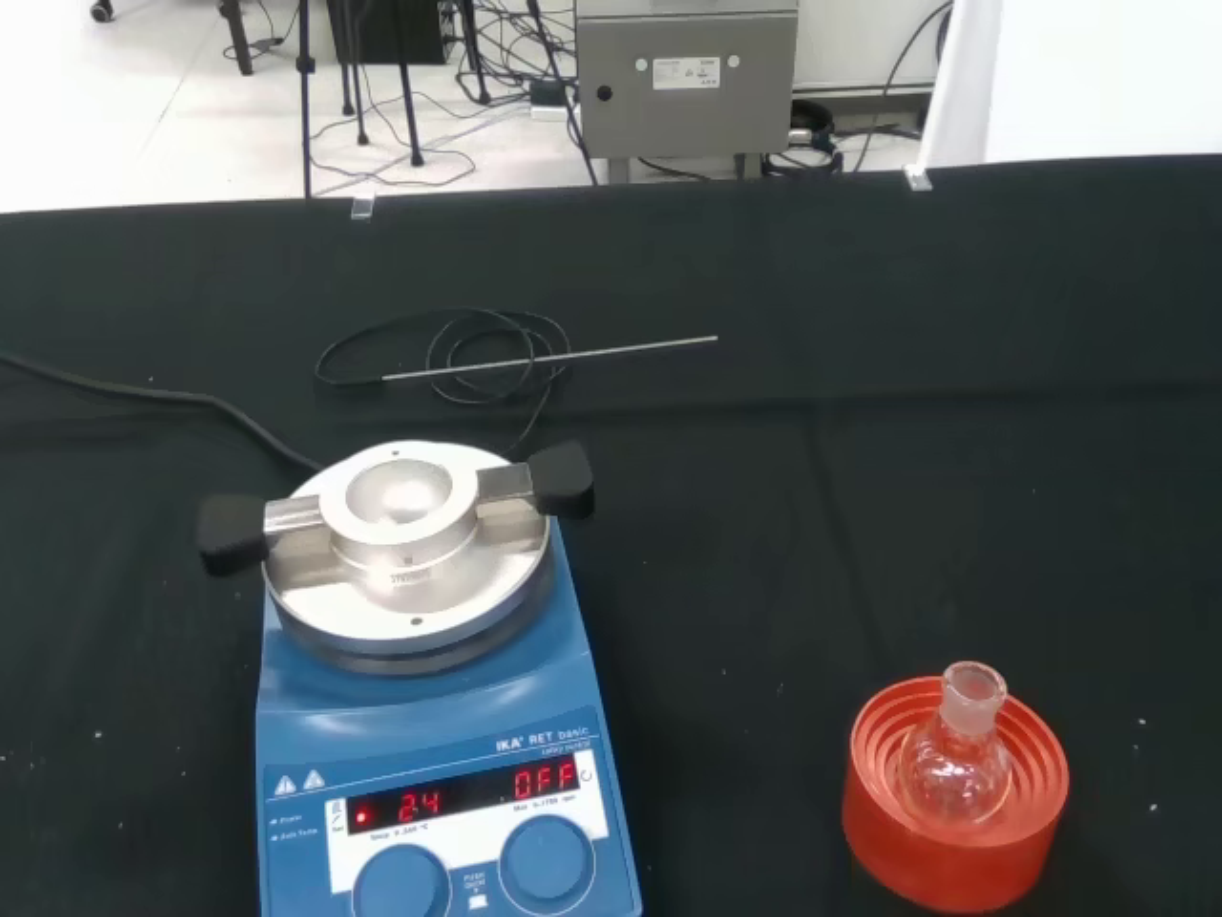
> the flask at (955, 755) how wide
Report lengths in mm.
Somewhere near 43 mm.
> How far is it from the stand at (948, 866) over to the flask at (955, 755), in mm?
I get 46 mm.
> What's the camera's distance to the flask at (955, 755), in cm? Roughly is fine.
52 cm or so.
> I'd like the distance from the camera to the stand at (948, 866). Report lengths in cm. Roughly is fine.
Looks like 50 cm.
